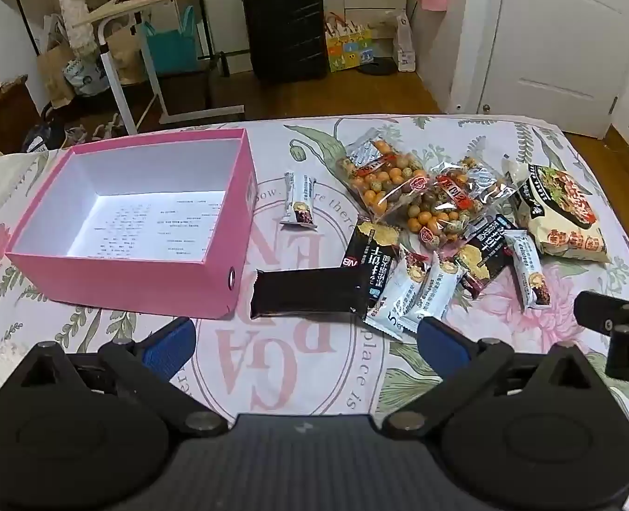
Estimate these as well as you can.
the depth at the bed cover at pixel column 298, row 370 (mm)? 336 mm
Which is farther away in this picture, the black suitcase at pixel column 284, row 26 or the open pink box at pixel column 130, row 273? the black suitcase
Is point column 189, row 280 more than 550 mm from where the picture was taken? nope
Determine whether point column 546, row 443 is located at a distance greater than 80 mm from the camera. nope
